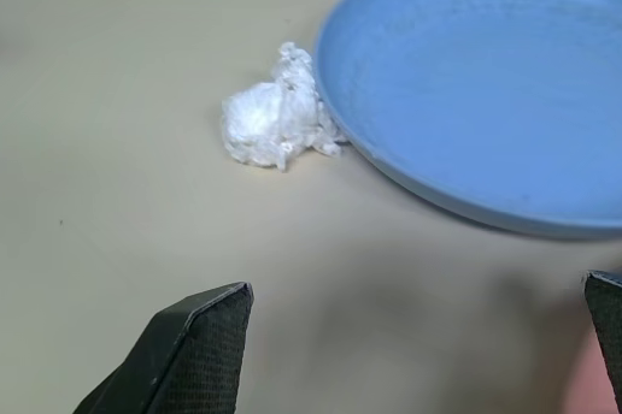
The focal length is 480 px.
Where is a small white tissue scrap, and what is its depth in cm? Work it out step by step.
Location: (275, 119)
Edges: (223, 135), (319, 95)
Size in pixels = sqrt((319 - 223)^2 + (135 - 95)^2) = 104 px
Actual size: about 4.3 cm
Distance from the camera = focal length * actual size / size in pixels = 480 * 4.3 / 104 = 19.8 cm
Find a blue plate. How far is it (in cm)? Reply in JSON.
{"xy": [549, 107], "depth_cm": 22.0}
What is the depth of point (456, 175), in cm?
19.0
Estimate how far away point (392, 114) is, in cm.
21.0
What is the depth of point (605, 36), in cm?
25.7
